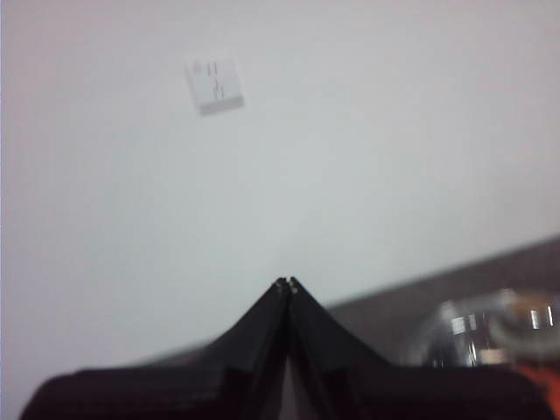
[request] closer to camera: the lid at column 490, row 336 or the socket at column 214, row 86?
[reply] the lid
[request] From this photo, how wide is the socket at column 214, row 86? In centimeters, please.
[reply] 9.1 centimeters
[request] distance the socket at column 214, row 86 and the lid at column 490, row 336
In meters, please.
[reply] 0.592 meters
